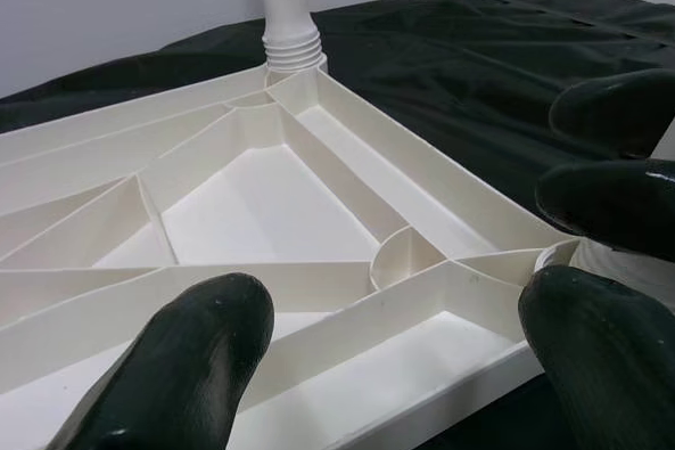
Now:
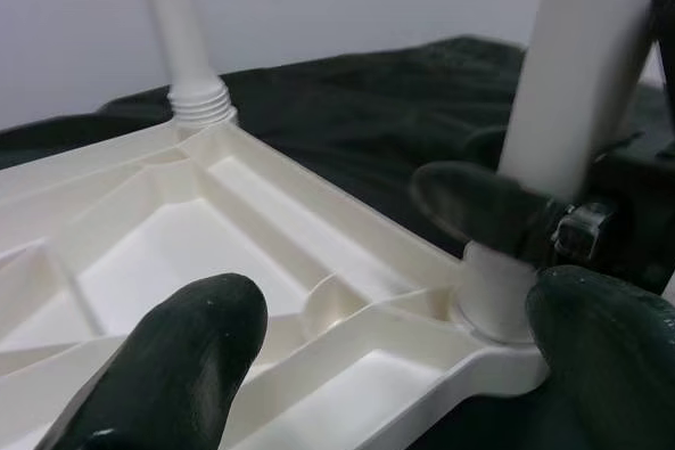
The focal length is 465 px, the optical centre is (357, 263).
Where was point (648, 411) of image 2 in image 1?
on the gripper
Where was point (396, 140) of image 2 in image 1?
[492, 95]
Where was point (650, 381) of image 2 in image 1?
on the gripper
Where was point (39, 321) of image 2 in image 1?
[126, 248]
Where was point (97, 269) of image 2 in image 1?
[181, 205]
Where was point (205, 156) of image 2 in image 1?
[292, 102]
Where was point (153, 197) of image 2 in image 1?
[238, 140]
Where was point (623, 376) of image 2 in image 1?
on the gripper
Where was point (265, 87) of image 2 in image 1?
[359, 36]
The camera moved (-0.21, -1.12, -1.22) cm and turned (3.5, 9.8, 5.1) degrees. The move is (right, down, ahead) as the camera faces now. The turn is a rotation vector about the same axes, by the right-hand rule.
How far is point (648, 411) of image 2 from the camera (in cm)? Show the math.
Same point in image 1: it moves with the camera, so can't triangulate
Depth by eye: about 6.4 cm
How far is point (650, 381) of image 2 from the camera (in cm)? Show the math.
Same point in image 1: it moves with the camera, so can't triangulate
Depth by eye: about 6.4 cm
